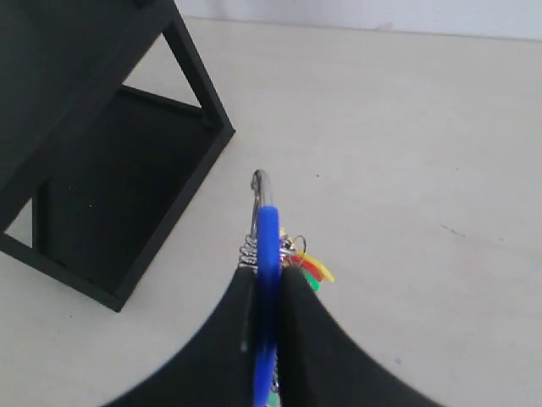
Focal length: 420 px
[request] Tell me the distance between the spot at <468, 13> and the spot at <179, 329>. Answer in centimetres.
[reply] 42.9 centimetres
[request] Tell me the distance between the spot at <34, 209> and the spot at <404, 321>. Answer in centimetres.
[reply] 38.8 centimetres
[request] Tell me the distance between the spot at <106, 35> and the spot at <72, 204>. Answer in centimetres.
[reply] 21.3 centimetres
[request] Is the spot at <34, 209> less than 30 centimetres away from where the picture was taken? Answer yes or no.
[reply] no
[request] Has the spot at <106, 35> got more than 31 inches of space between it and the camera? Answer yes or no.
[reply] no
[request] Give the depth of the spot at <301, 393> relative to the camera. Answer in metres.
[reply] 0.064 metres
